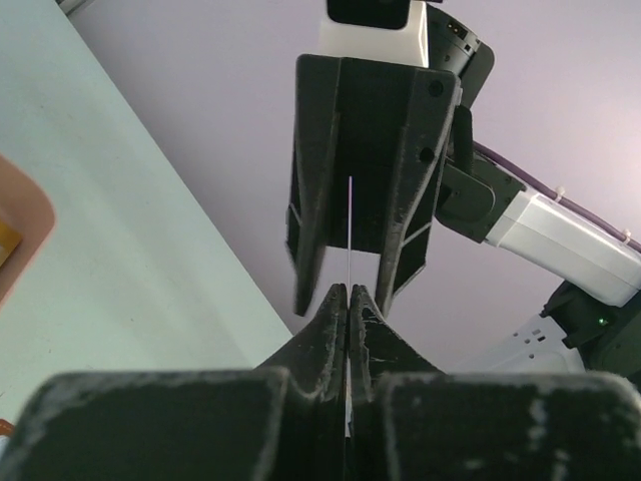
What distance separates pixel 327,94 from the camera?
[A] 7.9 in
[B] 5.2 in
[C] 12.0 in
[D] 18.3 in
A
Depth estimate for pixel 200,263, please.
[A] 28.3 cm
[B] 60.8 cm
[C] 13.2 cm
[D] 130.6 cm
B
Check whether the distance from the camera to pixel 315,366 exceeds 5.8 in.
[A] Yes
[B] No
B
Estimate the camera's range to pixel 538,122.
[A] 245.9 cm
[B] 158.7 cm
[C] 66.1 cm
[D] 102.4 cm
C
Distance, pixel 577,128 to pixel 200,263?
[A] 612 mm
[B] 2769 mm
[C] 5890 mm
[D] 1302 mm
A
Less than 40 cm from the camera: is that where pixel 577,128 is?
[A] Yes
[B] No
B
